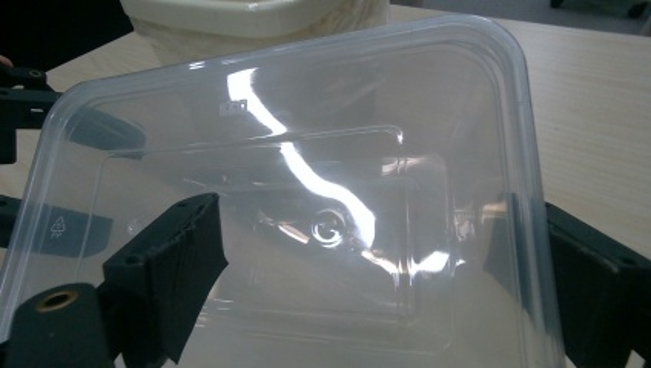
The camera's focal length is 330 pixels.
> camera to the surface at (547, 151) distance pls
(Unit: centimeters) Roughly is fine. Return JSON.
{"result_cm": 29}
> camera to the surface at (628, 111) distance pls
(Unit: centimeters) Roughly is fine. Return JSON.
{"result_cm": 32}
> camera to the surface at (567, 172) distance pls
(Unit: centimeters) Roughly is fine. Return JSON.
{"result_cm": 27}
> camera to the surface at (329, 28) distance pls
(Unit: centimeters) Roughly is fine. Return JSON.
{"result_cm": 22}
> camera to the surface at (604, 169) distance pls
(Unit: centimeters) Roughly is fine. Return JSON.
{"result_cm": 27}
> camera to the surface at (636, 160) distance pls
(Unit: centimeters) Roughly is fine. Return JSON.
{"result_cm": 27}
